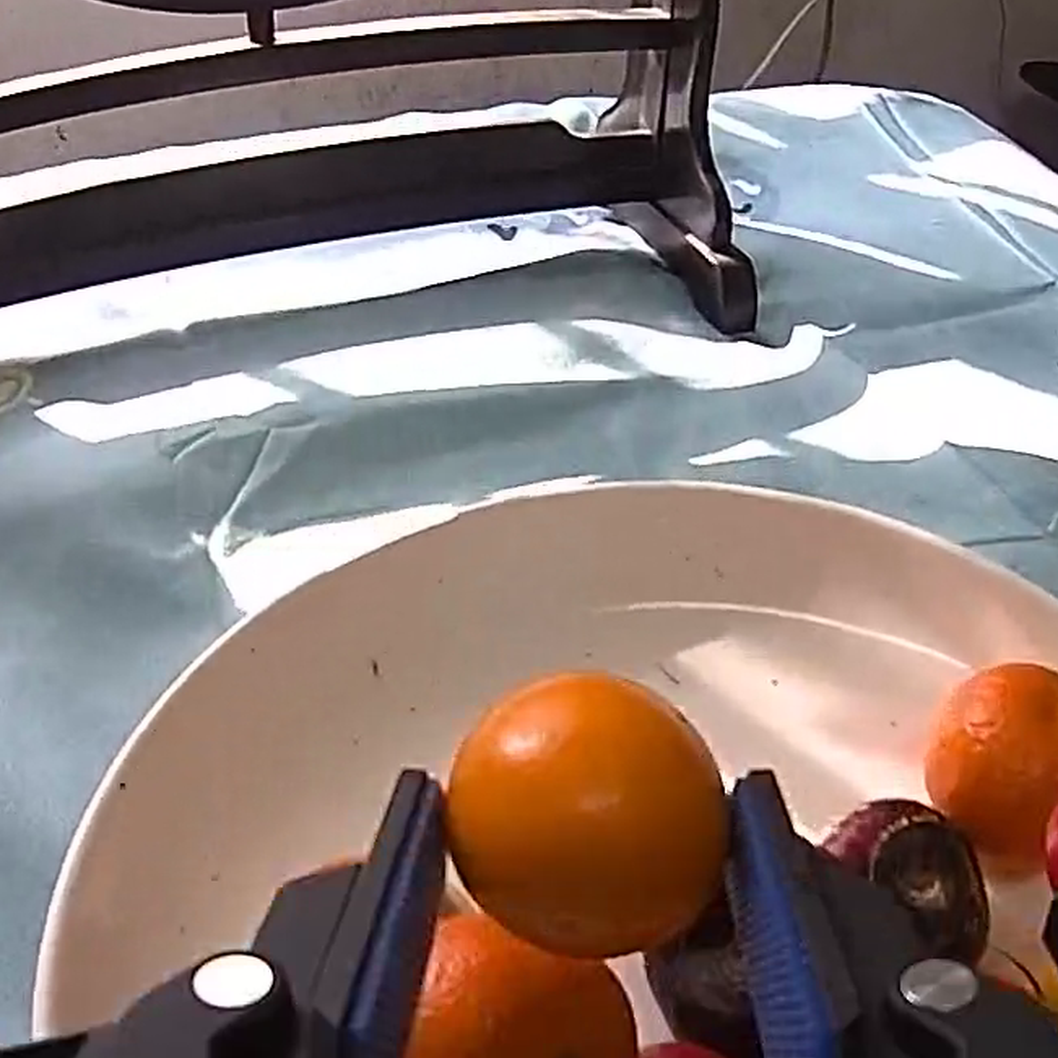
Prompt: quick one: in the image, would the dark purple fruit located at column 902, row 847 go down or up to get to the white plate located at column 803, row 628? Format: JSON
Response: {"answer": "up"}

Prompt: To reach the dark purple fruit located at column 902, row 847, does the small orange fruit located at column 585, row 803 need to go left or right, judging by the image? Format: JSON
Response: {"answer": "right"}

Prompt: Keeping the big mandarin located at column 1019, row 730 where it is, which way must the small orange fruit located at column 585, row 803 be moved to reach it, right or left? Format: JSON
Response: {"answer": "right"}

Prompt: Left or right: in which direction does the white plate located at column 803, row 628 need to move to be horizontally centred, with the camera kept still? Format: JSON
Response: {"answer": "left"}

Prompt: Assess: is the small orange fruit located at column 585, row 803 narrow enough for a finger spread of 1.7 cm? Format: JSON
Response: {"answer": false}

